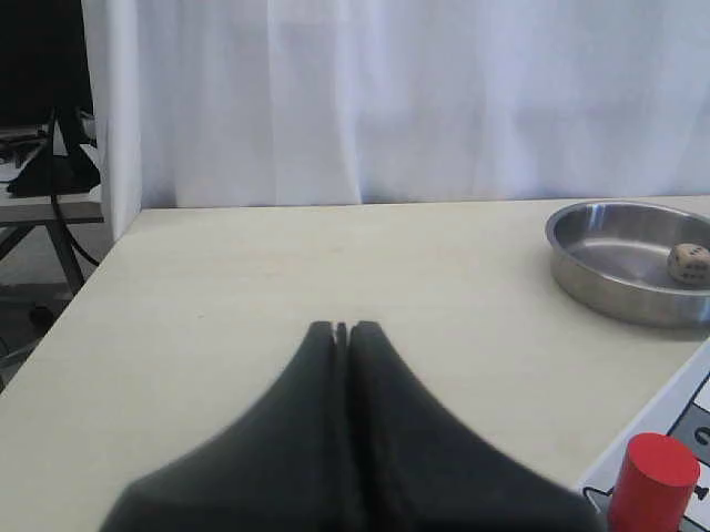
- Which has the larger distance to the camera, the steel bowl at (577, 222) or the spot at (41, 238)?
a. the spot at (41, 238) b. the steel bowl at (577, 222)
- a
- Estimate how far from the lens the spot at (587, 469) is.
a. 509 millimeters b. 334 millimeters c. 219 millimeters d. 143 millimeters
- b
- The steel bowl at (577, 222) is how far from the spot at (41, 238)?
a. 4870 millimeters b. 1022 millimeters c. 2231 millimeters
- c
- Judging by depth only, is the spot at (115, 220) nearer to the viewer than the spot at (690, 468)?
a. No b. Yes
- a
